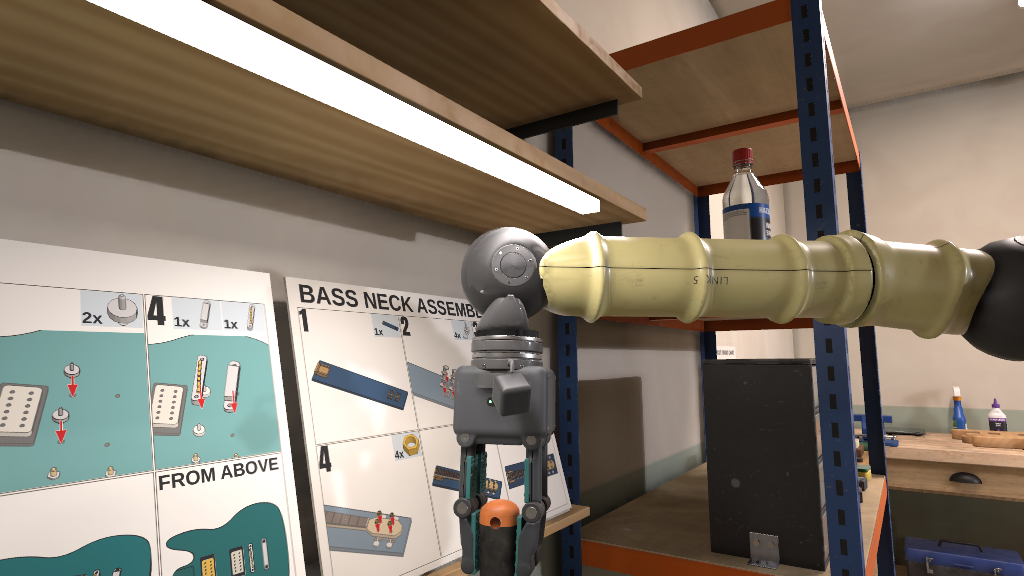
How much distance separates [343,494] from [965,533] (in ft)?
10.918

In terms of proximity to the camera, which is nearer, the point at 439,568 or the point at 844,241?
the point at 844,241

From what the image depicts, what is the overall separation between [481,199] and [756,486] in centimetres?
60.6

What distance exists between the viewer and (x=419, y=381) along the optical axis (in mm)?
661

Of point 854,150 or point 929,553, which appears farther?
point 929,553

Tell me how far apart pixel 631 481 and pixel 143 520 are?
1075 mm

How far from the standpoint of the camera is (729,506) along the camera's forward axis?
904 millimetres

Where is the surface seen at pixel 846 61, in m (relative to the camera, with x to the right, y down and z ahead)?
(1.541, -1.043, 2.683)

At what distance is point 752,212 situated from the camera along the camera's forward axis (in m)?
0.991

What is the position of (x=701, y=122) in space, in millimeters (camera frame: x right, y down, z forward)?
(435, -380, 1337)

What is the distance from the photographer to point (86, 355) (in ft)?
1.303

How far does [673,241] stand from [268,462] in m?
0.395

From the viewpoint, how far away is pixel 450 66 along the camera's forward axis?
743 millimetres

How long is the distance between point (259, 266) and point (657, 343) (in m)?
1.115

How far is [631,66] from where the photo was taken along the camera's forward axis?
1.019 m

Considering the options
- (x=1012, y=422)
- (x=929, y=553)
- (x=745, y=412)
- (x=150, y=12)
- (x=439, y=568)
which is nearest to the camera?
(x=150, y=12)

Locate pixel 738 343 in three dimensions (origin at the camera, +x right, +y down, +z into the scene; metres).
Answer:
(0.856, 0.210, 2.201)

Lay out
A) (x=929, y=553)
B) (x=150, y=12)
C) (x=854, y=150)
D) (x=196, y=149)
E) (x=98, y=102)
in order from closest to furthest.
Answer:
(x=150, y=12) < (x=98, y=102) < (x=196, y=149) < (x=854, y=150) < (x=929, y=553)

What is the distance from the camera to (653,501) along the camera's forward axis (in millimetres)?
1239

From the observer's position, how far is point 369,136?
501mm

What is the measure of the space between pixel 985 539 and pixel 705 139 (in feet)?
8.714

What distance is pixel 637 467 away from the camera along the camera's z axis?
1.329 metres

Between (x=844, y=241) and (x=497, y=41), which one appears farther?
(x=497, y=41)
